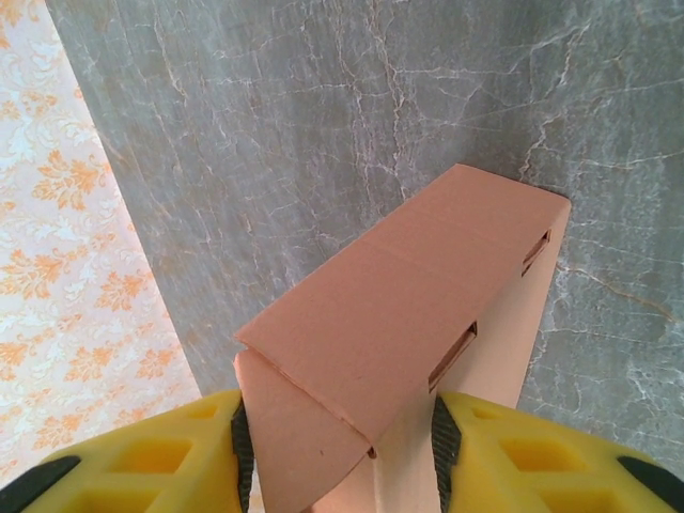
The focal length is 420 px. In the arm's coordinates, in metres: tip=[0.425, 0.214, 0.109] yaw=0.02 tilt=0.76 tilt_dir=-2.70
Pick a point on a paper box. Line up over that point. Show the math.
Paper box: pixel (343, 366)
Going straight down, the gripper lands at: (348, 410)
Error right in the picture ≈ -0.002 m
Error up in the picture ≈ 0.016 m
Picture right, in the arm's axes = (cos(yaw), sin(yaw)) = (cos(0.02), sin(0.02)) = (1.000, 0.020)
Picture up, in the arm's axes = (-sin(yaw), cos(yaw)) = (-0.020, 1.000)
Move = error right * picture right + error up * picture up = -0.002 * (1.000, 0.020) + 0.016 * (-0.020, 1.000) = (-0.002, 0.016) m
New position = tip + move = (0.425, 0.214) + (-0.002, 0.016) = (0.423, 0.230) m
Distance to move = sqrt((-0.002)^2 + 0.016^2) = 0.016 m
Lined up before the move (within 0.02 m)? 0.016 < 0.02, so yes
